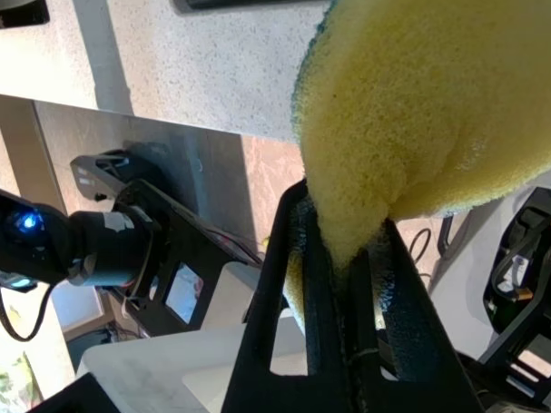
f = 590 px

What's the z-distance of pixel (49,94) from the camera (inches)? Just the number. 31.3
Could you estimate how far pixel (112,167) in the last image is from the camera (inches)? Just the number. 98.2
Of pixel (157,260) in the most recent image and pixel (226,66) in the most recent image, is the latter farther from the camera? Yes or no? no
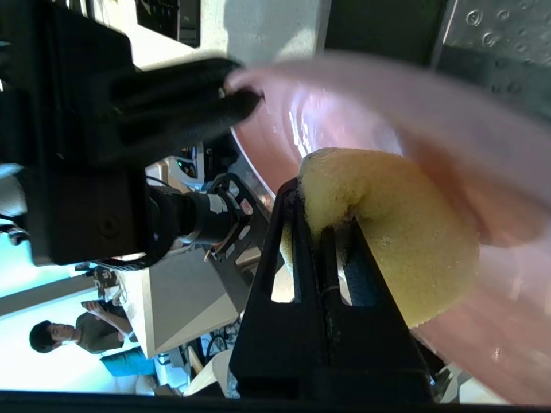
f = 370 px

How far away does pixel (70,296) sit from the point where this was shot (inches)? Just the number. 145.0
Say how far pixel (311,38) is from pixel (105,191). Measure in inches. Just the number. 12.9
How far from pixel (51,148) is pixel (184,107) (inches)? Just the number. 2.4
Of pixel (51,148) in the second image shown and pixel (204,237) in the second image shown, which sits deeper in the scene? pixel (204,237) in the second image shown
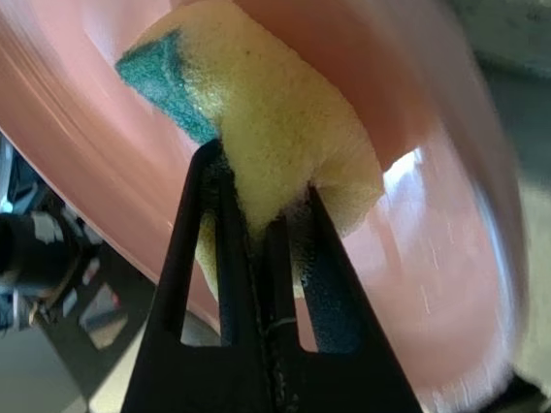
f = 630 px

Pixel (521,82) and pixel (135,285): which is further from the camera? pixel (135,285)
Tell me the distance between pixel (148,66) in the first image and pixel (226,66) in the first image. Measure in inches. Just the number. 5.0
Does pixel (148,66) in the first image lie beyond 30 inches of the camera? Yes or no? no
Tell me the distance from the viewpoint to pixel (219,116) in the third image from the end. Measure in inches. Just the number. 20.0
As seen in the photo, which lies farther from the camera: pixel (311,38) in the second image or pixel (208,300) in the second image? pixel (208,300) in the second image
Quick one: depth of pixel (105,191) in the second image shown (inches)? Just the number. 6.7
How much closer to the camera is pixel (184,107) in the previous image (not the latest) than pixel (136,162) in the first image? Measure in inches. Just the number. 94.3
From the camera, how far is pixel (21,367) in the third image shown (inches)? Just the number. 85.4
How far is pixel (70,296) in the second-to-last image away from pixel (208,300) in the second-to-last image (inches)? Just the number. 92.8
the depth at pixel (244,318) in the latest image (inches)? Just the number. 4.0
